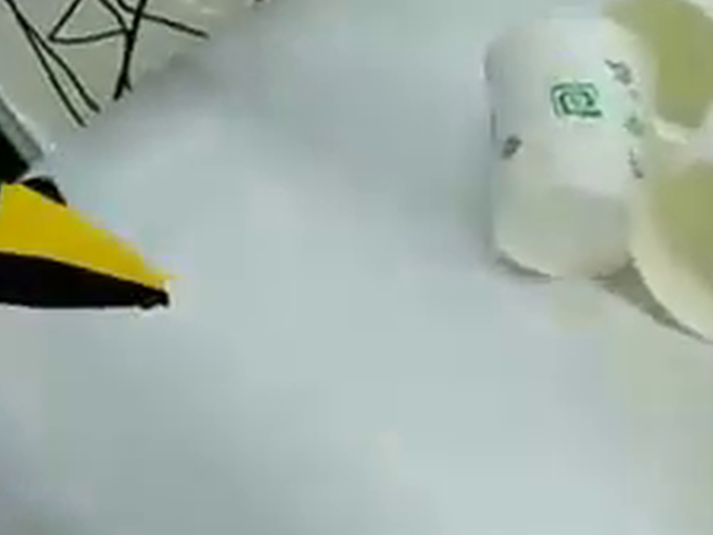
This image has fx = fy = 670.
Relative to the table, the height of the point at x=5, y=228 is 12.6 centimeters.
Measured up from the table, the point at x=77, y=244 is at 11.3 centimeters.
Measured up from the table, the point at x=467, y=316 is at 0.0 centimeters.
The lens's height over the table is 19.5 centimeters.
